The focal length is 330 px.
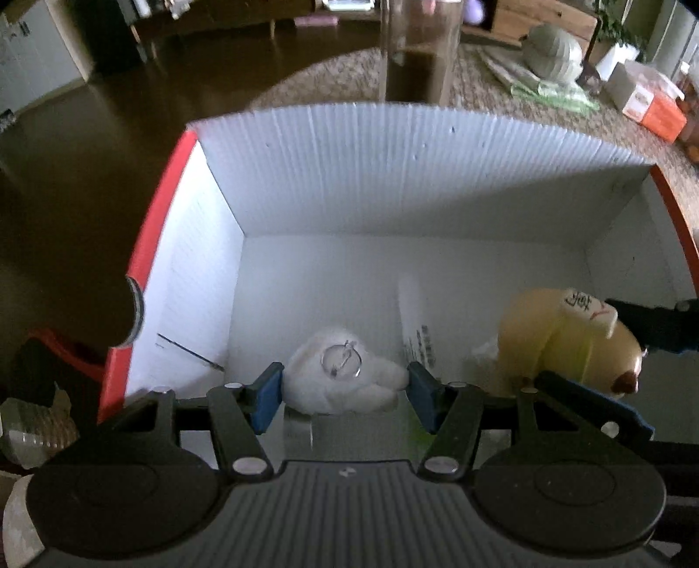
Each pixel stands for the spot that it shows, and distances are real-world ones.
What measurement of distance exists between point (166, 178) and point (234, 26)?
2208 mm

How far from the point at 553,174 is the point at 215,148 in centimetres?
19.2

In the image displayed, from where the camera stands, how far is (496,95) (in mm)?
311

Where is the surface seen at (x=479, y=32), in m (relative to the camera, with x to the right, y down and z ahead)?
(0.621, -1.213, 1.079)

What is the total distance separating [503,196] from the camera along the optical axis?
180 millimetres

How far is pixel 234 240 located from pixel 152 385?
0.400 ft

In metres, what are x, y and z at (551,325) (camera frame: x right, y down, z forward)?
(0.088, 0.014, 0.120)

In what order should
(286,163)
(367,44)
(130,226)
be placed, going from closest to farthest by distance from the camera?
(286,163), (130,226), (367,44)

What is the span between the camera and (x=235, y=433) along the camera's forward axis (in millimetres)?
74

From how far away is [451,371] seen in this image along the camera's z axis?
189mm

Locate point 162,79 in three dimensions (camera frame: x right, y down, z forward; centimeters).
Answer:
(-101.9, -117.3, 132.2)

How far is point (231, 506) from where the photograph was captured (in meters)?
0.046

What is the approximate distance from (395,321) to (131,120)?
171.5 centimetres

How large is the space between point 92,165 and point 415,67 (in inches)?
62.11

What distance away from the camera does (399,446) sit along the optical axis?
6.82 inches

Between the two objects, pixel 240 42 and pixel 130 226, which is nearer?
pixel 130 226

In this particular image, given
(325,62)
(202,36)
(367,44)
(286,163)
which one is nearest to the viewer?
(286,163)

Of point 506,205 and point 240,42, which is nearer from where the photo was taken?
point 506,205

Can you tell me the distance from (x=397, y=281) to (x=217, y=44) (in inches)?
80.33

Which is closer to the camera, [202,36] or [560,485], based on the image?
[560,485]

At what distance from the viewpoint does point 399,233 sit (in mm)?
225

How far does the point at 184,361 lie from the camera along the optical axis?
146 mm

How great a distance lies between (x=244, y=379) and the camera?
0.194 metres
